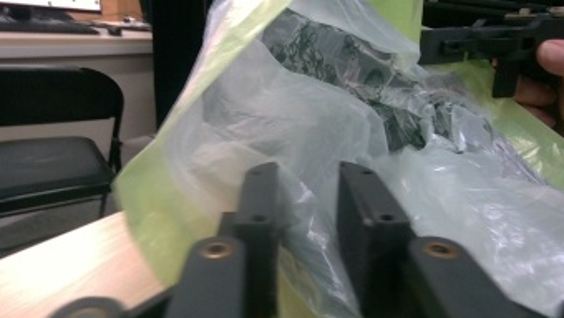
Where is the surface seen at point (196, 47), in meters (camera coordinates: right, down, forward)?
(-0.372, -0.486, 1.563)

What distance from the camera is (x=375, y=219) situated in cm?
7.9

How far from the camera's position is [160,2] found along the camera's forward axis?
137.1 centimetres

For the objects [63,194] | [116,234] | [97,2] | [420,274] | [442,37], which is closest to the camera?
[420,274]

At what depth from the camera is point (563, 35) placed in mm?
246

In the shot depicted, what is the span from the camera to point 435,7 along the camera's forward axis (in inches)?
45.03

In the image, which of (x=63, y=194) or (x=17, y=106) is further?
(x=63, y=194)

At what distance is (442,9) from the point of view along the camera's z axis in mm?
1139

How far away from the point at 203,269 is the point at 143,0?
2445mm

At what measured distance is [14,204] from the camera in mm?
957

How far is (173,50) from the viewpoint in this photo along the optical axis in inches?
58.76

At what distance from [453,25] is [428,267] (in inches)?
50.17

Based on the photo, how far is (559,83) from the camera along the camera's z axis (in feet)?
0.876

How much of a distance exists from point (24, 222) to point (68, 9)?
3.193 ft

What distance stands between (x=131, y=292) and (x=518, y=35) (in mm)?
442

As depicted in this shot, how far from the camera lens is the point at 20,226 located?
1.467 metres

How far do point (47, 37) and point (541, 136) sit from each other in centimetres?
160.8

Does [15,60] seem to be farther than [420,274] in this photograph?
Yes

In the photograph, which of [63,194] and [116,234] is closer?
[116,234]

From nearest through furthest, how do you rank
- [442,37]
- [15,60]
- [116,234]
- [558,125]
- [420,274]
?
[420,274]
[442,37]
[558,125]
[116,234]
[15,60]

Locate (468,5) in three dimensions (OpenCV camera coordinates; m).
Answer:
(0.555, -0.457, 1.091)

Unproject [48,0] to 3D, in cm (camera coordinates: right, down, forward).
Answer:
(-101.2, -68.8, 153.9)

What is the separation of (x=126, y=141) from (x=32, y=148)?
0.764m
